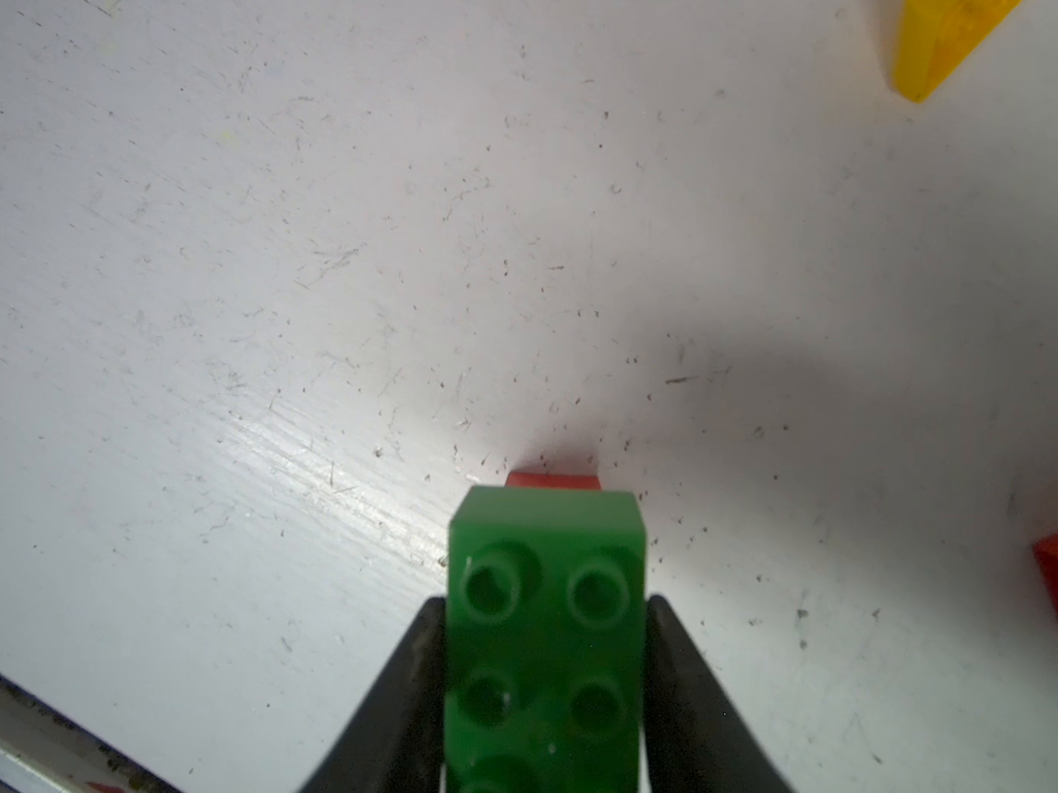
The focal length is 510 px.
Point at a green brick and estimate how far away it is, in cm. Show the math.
Pixel: (546, 551)
Opposite edges: (446, 639), (643, 643)
Apparent size = sqrt((643 - 446)^2 + (643 - 639)^2) = 197 px
Physical size ≈ 3.0 cm
Distance from the camera = focal length * physical size / apparent size = 510 * 3.0 / 197 = 7.8 cm
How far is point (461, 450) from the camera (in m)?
0.18
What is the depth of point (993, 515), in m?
0.18
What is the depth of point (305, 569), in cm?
18.1
